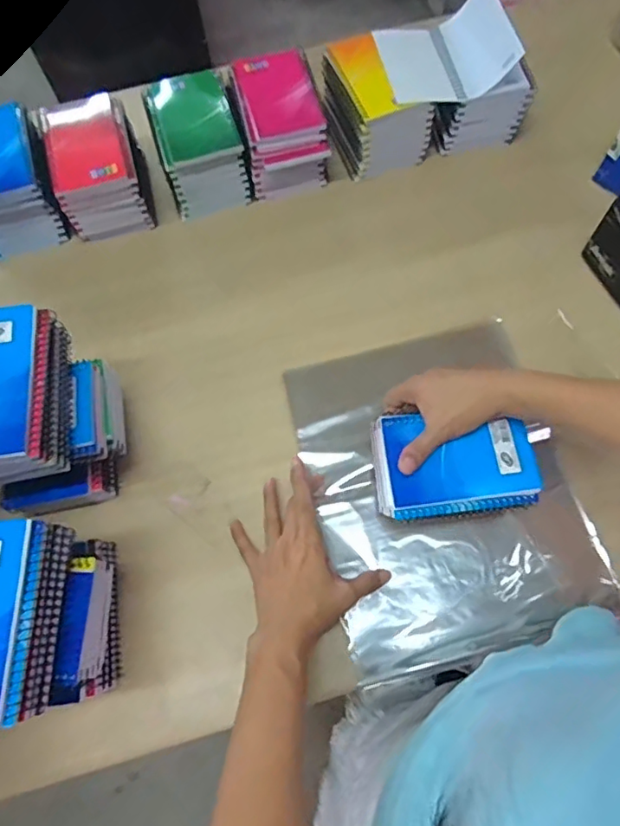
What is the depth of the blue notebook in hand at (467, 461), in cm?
49.2
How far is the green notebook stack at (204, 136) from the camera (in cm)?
68.1
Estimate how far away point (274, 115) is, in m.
0.636
